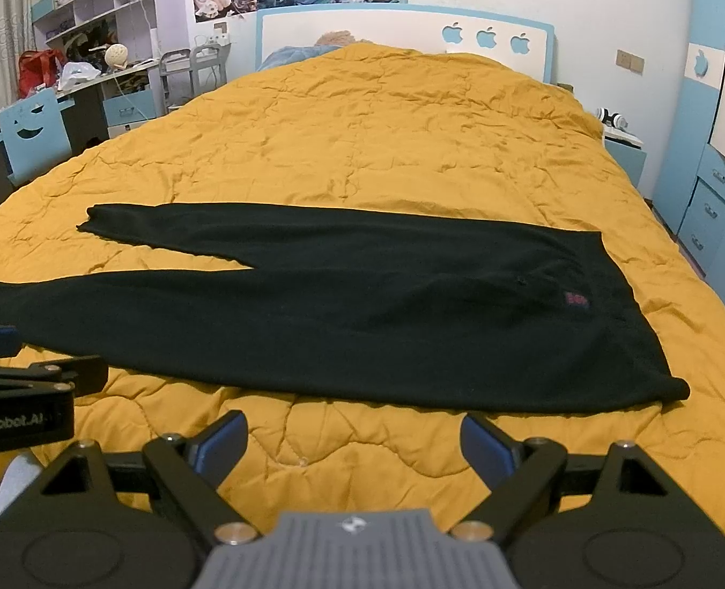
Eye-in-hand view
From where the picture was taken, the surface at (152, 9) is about 163.6 centimetres away.
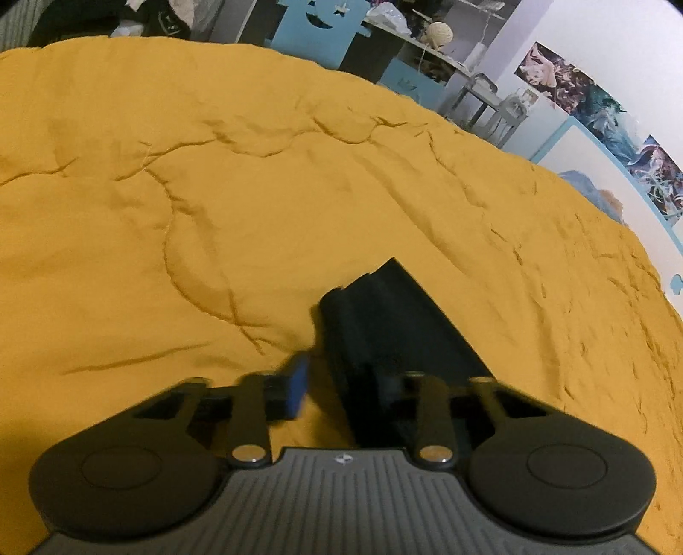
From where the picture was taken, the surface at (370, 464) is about 5.9 centimetres away.
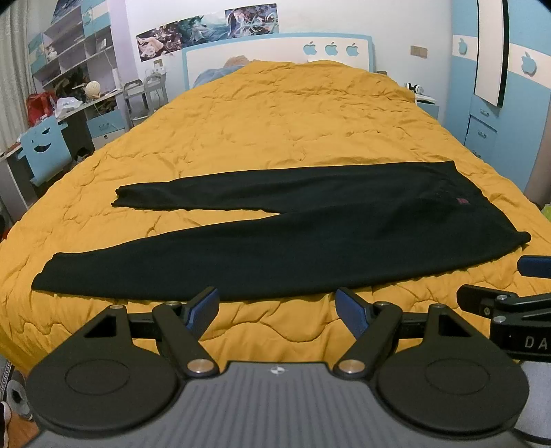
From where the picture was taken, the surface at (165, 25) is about 155.7 centimetres away.
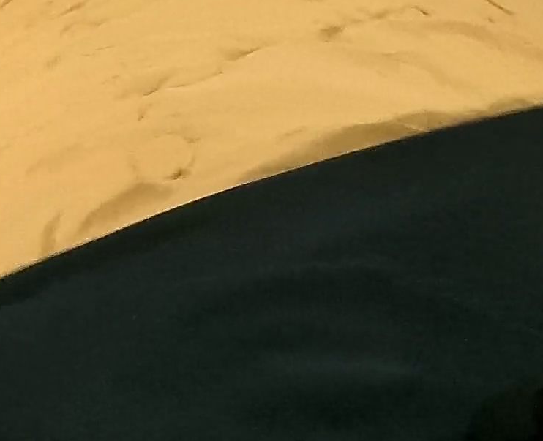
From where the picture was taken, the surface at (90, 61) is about 57.8 centimetres away.
